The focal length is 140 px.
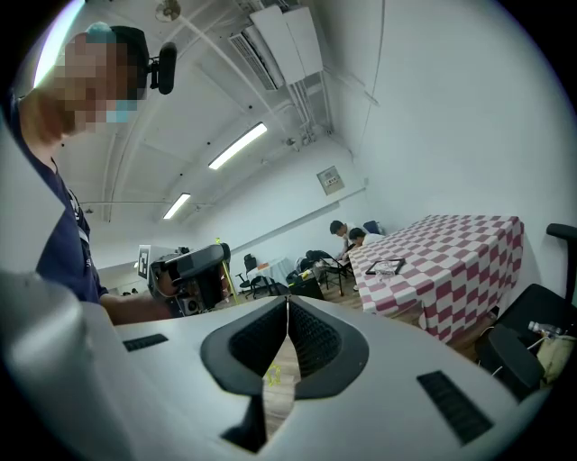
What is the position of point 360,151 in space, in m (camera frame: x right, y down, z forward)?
(1.358, -1.455, 2.220)

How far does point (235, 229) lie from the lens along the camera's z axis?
3.953 meters

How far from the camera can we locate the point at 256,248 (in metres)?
3.845

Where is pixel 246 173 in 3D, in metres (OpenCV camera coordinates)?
(-1.166, -1.524, 3.547)

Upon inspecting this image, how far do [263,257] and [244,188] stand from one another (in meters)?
2.033

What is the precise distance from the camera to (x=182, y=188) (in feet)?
9.913

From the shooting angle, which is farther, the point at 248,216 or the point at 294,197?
the point at 248,216

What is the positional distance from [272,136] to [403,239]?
3008 millimetres

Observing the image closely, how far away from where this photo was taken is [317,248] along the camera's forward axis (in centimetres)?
330.8

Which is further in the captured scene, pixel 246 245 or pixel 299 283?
pixel 246 245

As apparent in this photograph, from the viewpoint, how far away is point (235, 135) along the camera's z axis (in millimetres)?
2335

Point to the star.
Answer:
(273,373)

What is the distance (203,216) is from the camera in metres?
4.352

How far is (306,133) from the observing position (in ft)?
8.726

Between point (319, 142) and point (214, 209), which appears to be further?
point (214, 209)

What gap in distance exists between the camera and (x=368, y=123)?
1.404m

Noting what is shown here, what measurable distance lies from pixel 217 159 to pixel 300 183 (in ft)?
6.291

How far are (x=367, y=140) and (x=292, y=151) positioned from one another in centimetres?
195.6
